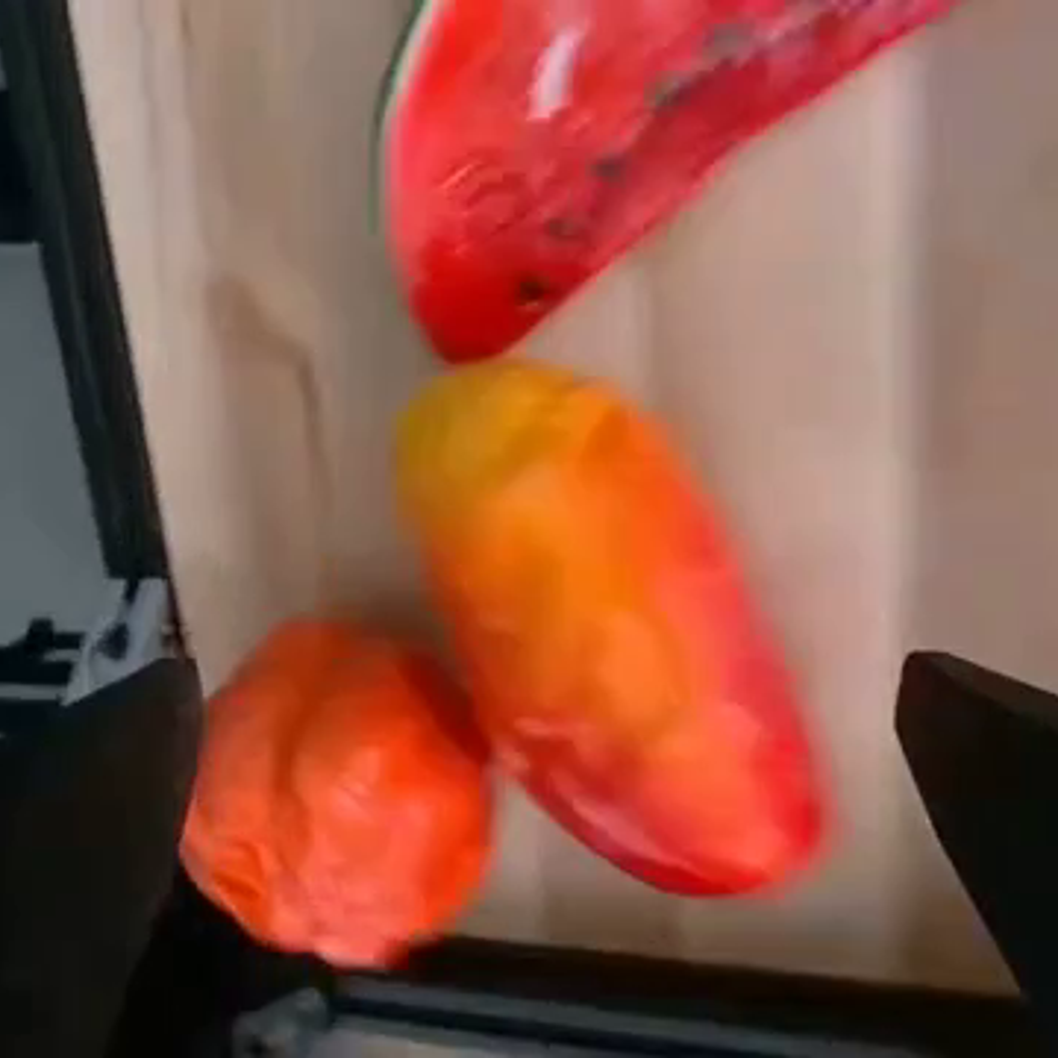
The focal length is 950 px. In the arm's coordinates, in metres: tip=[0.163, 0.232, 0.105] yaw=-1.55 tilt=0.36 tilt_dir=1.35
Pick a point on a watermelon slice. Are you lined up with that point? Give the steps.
Watermelon slice: at (621, 133)
Where the gripper would land: (660, 541)
Gap right in the picture ≈ -0.017 m
Gap up in the picture ≈ 0.070 m
Picture right, in the arm's axes = (cos(yaw), sin(yaw)) = (cos(-1.55), sin(-1.55)) = (0.021, -1.000)
Picture up, in the arm's axes = (-sin(yaw), cos(yaw)) = (1.000, 0.021)
Move = gap right × picture right + gap up × picture up = -0.017 × (0.021, -1.000) + 0.070 × (1.000, 0.021) = (0.070, 0.018) m
Target = tip + move = (0.163, 0.232) + (0.070, 0.018) = (0.233, 0.250) m
Length of the move = √(0.070² + 0.018²) = 0.072 m
Lined up (within 0.02 m)? 0.072 ≥ 0.02, so no
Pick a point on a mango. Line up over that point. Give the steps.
Mango: at (612, 624)
Where the gripper would land: (660, 541)
Gap right in the picture ≈ -0.006 m
Gap up in the picture ≈ -0.014 m
Picture right, in the arm's axes = (cos(yaw), sin(yaw)) = (cos(-1.55), sin(-1.55)) = (0.021, -1.000)
Picture up, in the arm's axes = (-sin(yaw), cos(yaw)) = (1.000, 0.021)
Move = gap right × picture right + gap up × picture up = -0.006 × (0.021, -1.000) + (-0.014) × (1.000, 0.021) = (-0.014, 0.006) m
Target = tip + move = (0.163, 0.232) + (-0.014, 0.006) = (0.149, 0.238) m
Length of the move = √((-0.014)² + 0.006²) = 0.015 m
Lined up before moving (within 0.02 m)? 0.015 < 0.02, so yes
